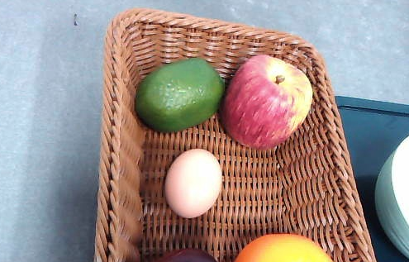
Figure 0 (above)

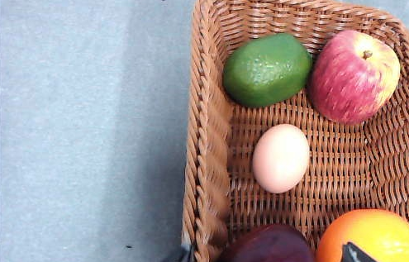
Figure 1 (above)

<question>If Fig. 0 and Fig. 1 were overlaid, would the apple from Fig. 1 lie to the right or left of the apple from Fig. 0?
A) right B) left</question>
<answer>A</answer>
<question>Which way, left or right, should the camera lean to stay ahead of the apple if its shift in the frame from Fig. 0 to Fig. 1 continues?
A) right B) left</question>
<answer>A</answer>
